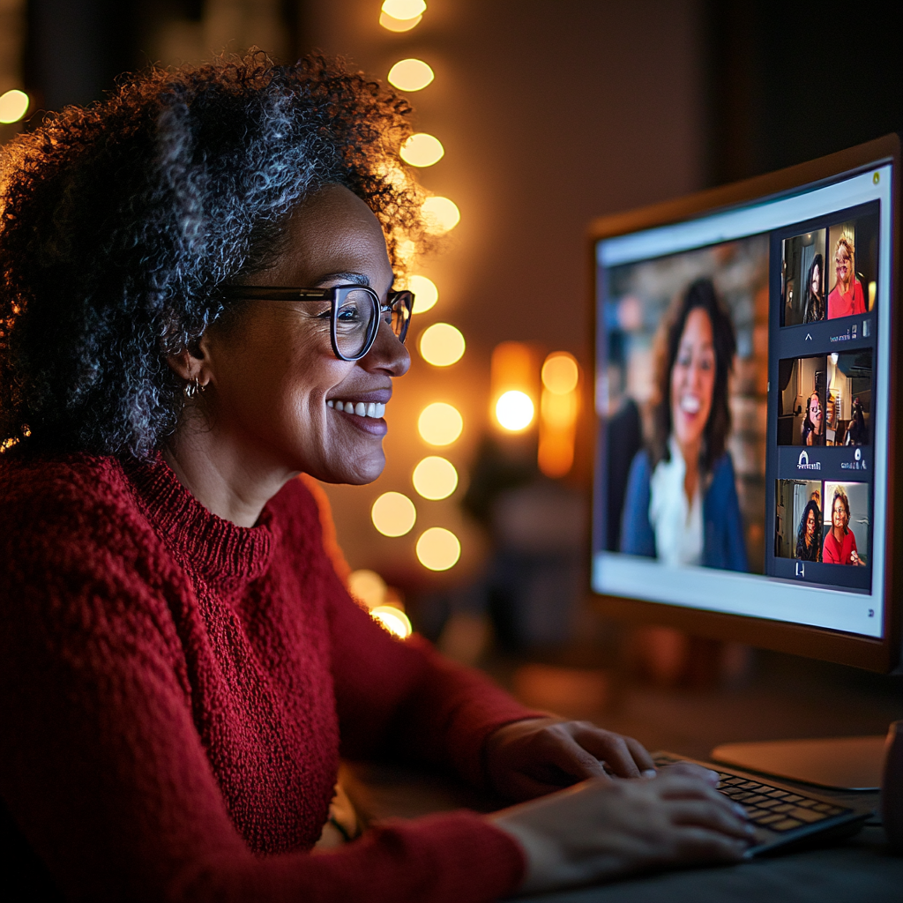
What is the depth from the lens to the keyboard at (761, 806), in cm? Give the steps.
Edge pixels: (652, 755), (866, 818)
Real size across the view ≈ 18.5 cm
Size in the image = sqrt((866 - 652)^2 + (818 - 755)^2) = 223 px
Focal length ≈ 800 px
Distance = focal length * real size / size in the image = 800 * 18.5 / 223 = 66.4 cm
